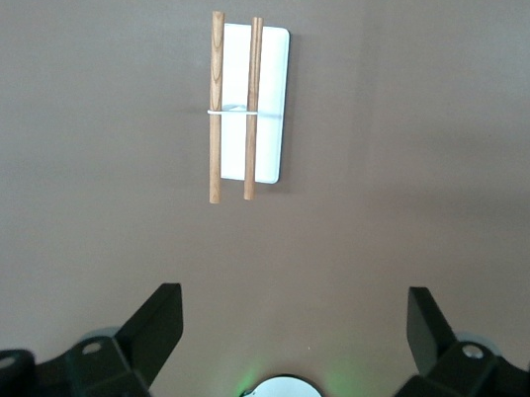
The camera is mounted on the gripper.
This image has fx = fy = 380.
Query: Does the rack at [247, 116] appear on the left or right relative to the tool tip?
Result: left
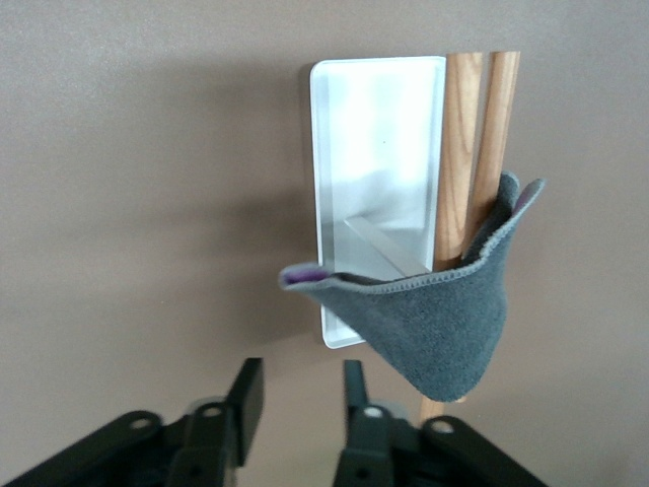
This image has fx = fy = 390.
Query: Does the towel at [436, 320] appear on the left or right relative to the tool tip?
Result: right
